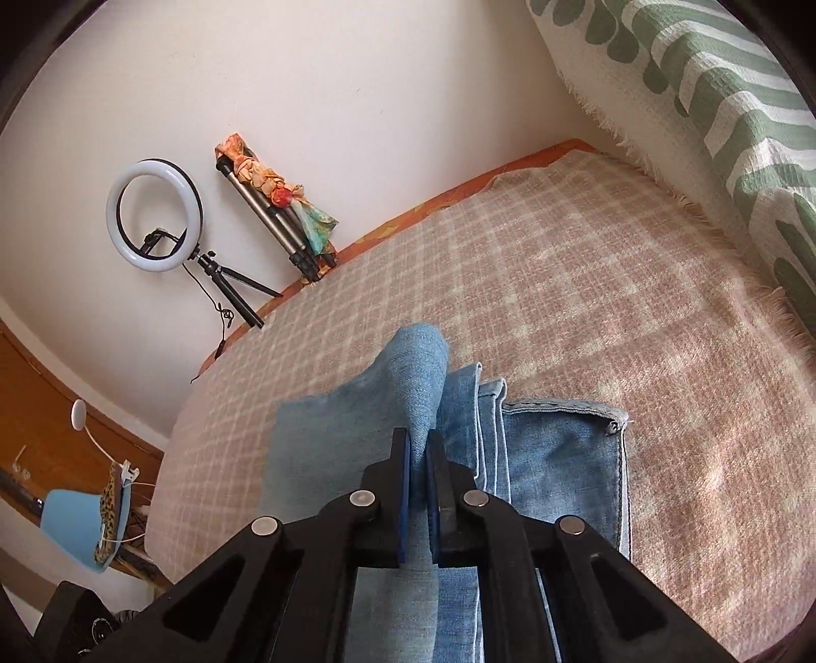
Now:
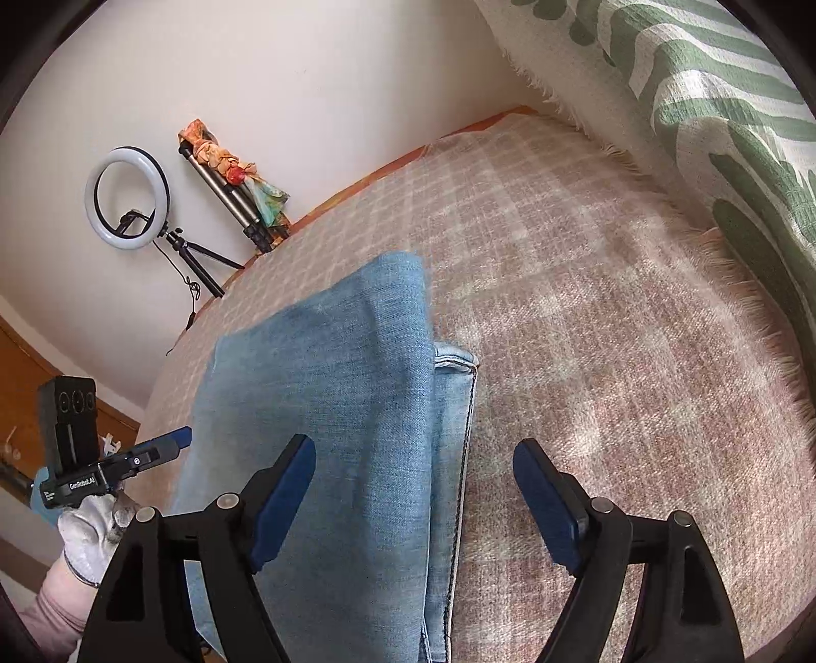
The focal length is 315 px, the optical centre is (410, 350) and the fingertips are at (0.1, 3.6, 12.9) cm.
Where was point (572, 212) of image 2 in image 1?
[672, 269]
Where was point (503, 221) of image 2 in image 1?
[609, 273]
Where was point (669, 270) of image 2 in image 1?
[754, 329]
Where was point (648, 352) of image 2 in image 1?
[748, 401]
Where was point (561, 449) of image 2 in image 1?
[702, 486]
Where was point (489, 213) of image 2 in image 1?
[593, 264]
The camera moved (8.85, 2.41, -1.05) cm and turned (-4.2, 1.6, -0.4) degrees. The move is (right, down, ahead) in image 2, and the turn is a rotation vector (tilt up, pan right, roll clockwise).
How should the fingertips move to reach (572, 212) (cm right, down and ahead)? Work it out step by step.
Same point in image 1: (672, 269)
Lens distortion: too large to triangulate
Estimated depth ≈ 19.6 cm
Right of the camera ≈ 12.2 cm
Down from the camera ≈ -10.4 cm
Offset = (right, down, depth) − fingertips = (12.2, -10.4, 19.6) − (0.1, 3.6, 12.9) = (12.1, -14.0, 6.7) cm
Would closing now pinch that exact spot? no
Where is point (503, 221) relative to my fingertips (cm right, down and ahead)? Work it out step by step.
Same point in image 1: (609, 273)
Lens distortion: too large to triangulate
Estimated depth ≈ 23.1 cm
Right of the camera ≈ 7.5 cm
Down from the camera ≈ -10.4 cm
Offset = (right, down, depth) − fingertips = (7.5, -10.4, 23.1) − (0.1, 3.6, 12.9) = (7.4, -14.0, 10.2) cm
Would closing now pinch that exact spot? no
